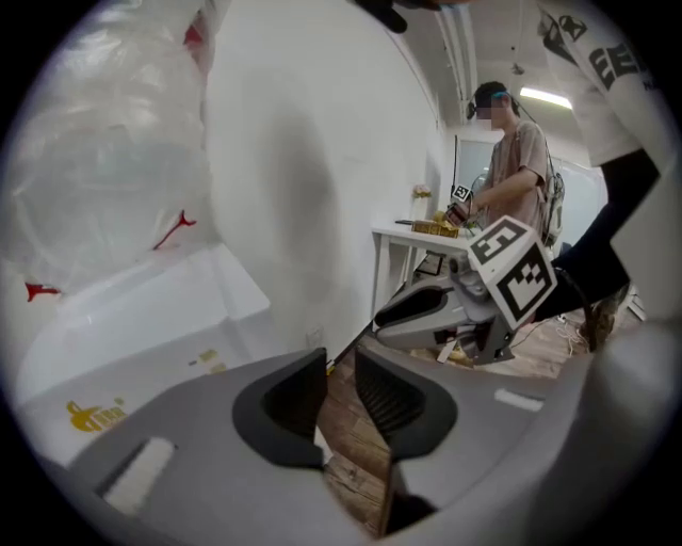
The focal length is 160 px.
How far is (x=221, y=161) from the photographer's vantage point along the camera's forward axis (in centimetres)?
24.2

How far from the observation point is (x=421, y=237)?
66.9cm

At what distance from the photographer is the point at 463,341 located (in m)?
0.143

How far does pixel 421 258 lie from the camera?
7.163 ft

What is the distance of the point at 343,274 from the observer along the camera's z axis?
69.9 cm

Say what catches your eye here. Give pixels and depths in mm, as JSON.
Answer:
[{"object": "white table", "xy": [410, 235], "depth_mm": 694}]

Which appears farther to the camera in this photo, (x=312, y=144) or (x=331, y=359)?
(x=331, y=359)

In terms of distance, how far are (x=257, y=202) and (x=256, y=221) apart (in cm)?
4.6

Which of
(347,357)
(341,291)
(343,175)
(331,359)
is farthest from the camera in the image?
(347,357)

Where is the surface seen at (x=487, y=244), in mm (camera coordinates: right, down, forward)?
(141, -26, 125)

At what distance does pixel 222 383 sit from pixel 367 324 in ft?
3.650

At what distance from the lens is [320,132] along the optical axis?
1.307 feet

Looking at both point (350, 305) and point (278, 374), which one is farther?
point (350, 305)

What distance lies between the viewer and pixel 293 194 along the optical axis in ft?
1.333

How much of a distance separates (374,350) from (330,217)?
0.513m

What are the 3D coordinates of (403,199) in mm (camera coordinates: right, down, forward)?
(427, -509, 1050)

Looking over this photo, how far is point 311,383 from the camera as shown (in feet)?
0.267

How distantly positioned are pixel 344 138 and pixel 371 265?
0.625m
